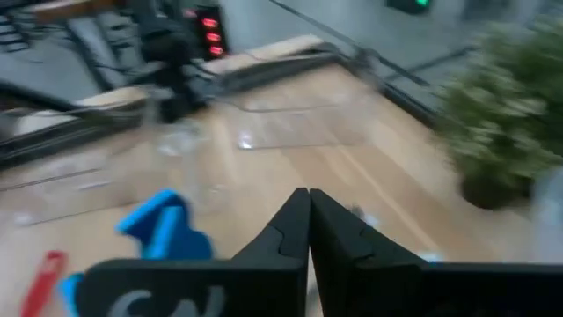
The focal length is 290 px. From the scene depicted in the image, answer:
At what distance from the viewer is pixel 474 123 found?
0.264m

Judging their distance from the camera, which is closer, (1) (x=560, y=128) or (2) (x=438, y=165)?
(1) (x=560, y=128)

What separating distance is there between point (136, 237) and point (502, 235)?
1.346 ft

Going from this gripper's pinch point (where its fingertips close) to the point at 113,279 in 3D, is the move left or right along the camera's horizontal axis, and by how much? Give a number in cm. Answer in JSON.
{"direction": "left", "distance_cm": 3.0}

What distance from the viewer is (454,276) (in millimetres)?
34

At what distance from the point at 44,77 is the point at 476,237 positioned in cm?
334.2

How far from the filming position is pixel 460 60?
217.0 centimetres

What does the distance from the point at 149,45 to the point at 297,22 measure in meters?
2.767

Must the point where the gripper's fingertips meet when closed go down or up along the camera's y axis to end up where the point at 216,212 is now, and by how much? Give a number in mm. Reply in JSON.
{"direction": "down", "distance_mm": 60}

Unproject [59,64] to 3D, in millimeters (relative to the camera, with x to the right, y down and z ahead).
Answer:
(-2111, -874, 2689)

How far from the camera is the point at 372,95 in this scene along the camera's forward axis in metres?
0.564

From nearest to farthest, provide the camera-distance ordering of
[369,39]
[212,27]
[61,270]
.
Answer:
[61,270] < [212,27] < [369,39]

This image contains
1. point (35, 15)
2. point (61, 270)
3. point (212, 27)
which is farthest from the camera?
point (212, 27)

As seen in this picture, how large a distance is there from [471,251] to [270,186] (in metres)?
0.264

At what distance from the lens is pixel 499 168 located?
0.257m

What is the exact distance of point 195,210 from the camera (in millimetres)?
409

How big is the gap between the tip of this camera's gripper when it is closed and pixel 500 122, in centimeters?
23.3

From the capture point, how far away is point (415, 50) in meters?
2.350

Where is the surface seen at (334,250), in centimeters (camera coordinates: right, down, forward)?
(1.3, 2.3, 7.0)

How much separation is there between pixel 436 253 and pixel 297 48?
0.567 metres

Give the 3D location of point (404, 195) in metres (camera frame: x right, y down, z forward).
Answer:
(0.168, 0.054, 0.388)

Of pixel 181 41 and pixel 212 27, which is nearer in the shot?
pixel 181 41

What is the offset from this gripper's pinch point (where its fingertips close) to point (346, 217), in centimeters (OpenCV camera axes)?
(0.8, -0.2, -2.9)

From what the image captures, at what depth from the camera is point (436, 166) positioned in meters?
0.415

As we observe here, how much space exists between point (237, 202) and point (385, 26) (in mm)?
2876

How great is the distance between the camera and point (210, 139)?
51.8 centimetres

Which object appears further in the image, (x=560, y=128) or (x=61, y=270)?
(x=61, y=270)
